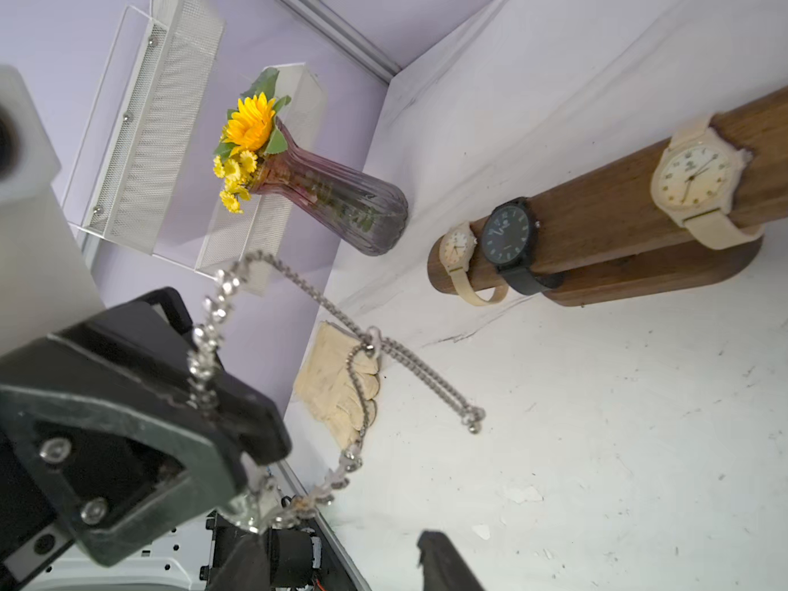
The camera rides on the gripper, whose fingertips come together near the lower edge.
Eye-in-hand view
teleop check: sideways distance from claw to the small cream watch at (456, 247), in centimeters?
That's 9.0 centimeters to the right.
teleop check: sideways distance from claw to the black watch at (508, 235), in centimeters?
That's 11.5 centimeters to the right.
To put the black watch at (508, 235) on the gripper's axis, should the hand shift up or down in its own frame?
Go up.
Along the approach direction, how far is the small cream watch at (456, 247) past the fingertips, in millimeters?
242 millimeters more.
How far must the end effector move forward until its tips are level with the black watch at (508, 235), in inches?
Estimated 8.1 inches.
